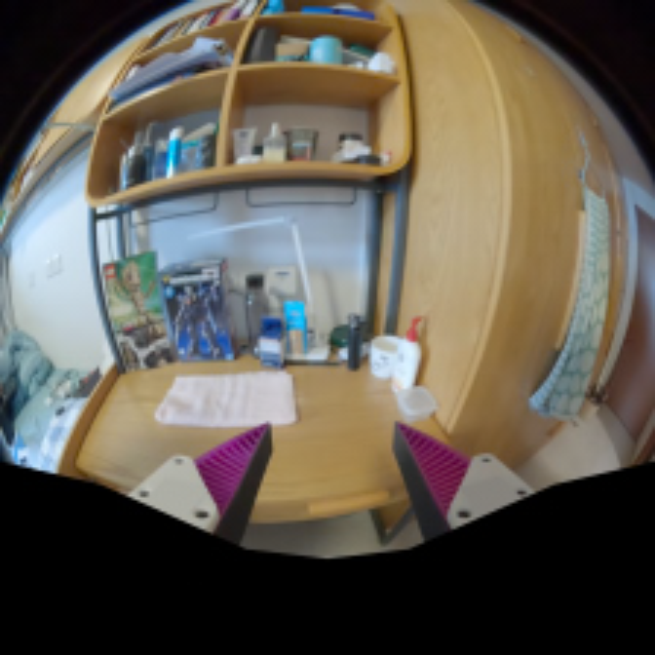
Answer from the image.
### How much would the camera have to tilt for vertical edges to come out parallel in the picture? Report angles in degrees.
26

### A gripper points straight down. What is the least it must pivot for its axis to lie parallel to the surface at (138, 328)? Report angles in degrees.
5

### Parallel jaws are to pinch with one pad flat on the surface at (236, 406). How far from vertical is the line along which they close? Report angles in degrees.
0

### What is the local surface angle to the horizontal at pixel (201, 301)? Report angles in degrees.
86

